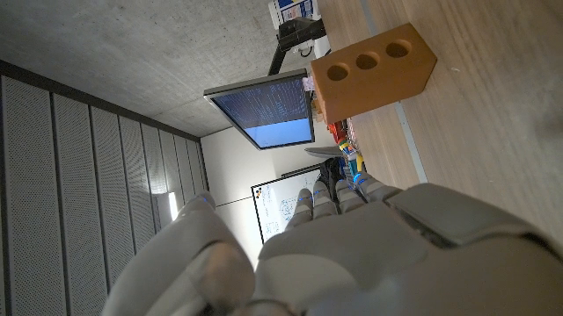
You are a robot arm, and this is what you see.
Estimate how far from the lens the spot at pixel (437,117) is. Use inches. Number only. 7.2
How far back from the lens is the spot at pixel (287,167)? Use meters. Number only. 2.448
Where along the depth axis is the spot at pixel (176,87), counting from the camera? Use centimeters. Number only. 157.7
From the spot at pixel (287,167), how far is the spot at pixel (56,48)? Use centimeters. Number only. 198.4
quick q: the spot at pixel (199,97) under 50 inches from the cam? No.
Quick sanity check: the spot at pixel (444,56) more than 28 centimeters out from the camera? No.
